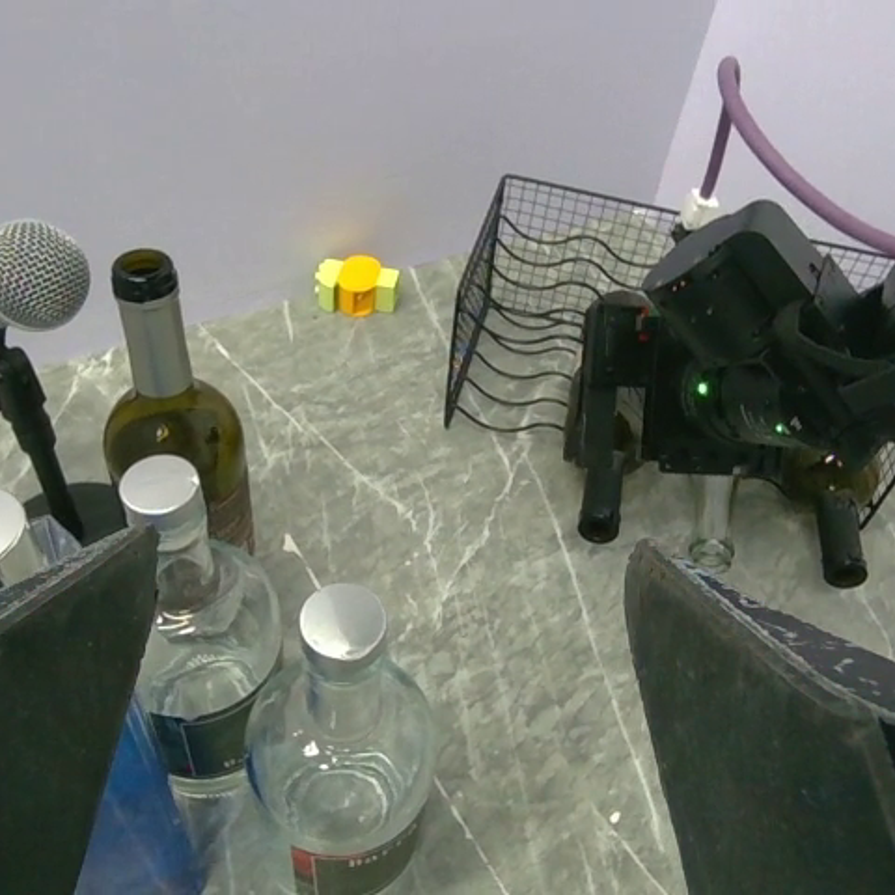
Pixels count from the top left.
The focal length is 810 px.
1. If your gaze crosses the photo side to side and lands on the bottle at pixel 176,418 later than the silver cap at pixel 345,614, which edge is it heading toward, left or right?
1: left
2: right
1
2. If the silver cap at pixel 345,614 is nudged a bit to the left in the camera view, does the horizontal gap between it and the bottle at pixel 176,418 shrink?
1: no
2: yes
2
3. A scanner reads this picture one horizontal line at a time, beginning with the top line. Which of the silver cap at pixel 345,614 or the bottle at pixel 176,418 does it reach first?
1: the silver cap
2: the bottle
2
